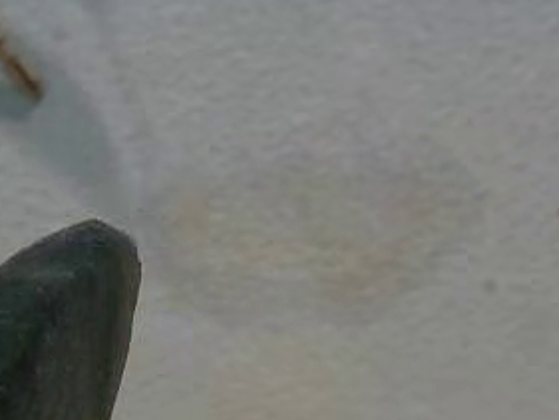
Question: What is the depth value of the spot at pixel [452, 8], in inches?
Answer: 6.9

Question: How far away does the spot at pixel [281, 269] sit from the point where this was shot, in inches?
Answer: 8.2

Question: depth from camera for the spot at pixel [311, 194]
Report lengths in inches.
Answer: 7.9

